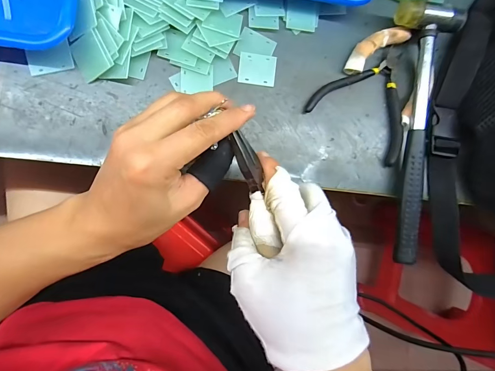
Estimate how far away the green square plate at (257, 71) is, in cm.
28.4
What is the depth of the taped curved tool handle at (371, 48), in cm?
30.0
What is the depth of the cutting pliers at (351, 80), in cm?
30.0
